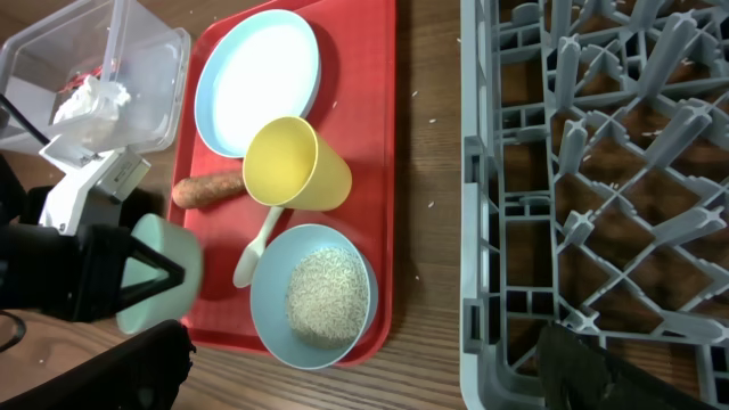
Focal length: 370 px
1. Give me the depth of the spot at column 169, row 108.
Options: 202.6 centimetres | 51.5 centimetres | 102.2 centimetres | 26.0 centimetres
51.5 centimetres
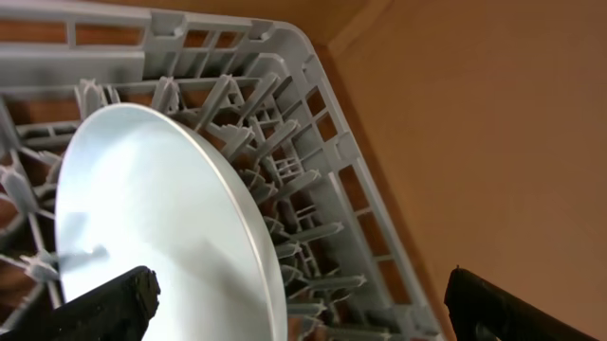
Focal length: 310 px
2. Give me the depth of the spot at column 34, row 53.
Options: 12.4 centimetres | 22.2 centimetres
22.2 centimetres
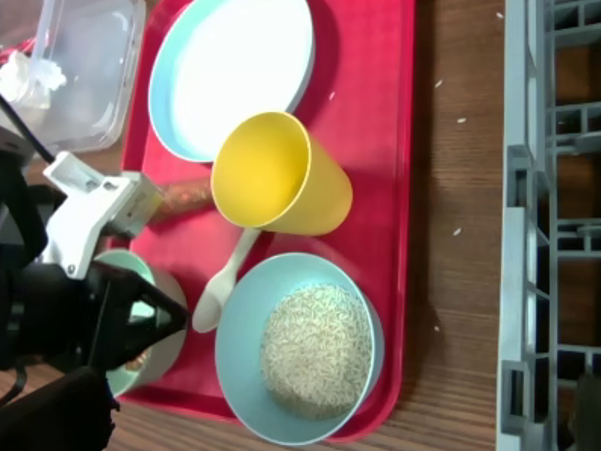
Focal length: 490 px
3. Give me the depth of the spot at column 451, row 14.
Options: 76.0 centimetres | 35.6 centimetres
35.6 centimetres
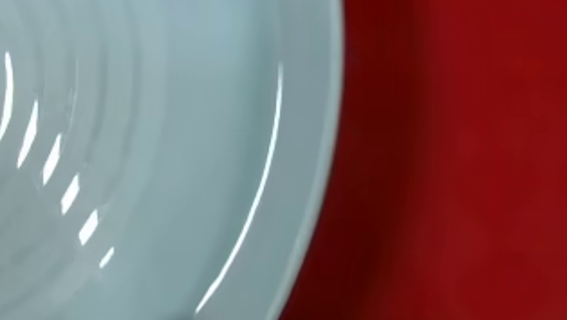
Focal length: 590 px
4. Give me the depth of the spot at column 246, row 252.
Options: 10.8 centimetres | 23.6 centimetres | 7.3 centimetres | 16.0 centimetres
10.8 centimetres
